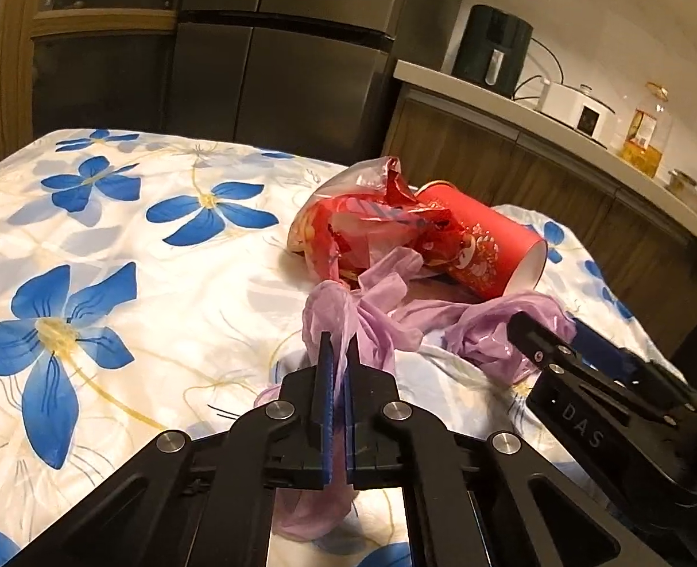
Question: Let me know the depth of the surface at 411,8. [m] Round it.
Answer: Roughly 0.65 m from the viewpoint.

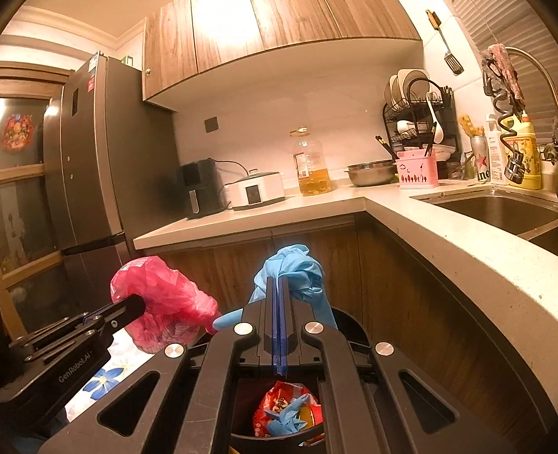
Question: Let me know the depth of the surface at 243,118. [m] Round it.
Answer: Roughly 1.25 m from the viewpoint.

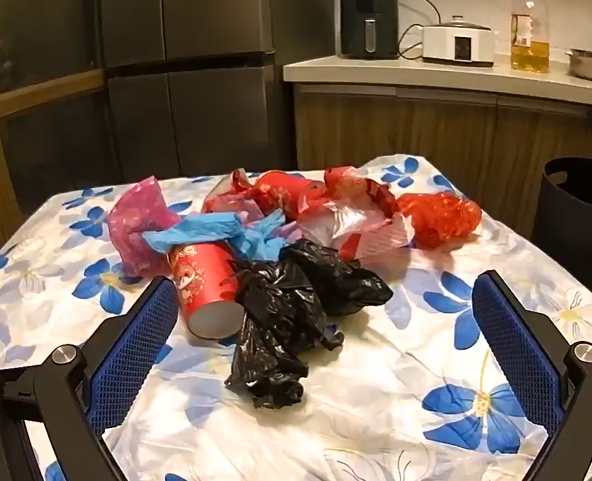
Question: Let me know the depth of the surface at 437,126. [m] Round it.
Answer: Roughly 0.95 m from the viewpoint.

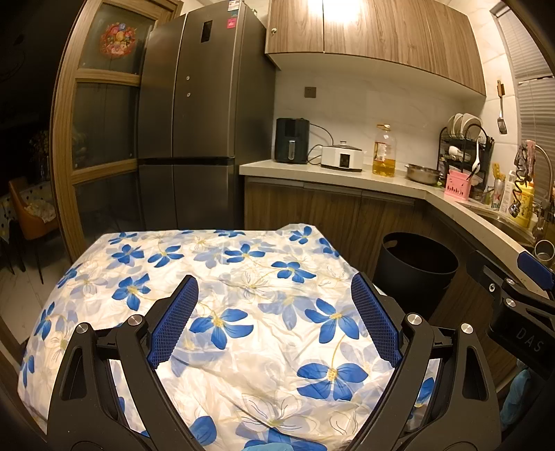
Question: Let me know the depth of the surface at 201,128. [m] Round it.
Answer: Roughly 0.95 m from the viewpoint.

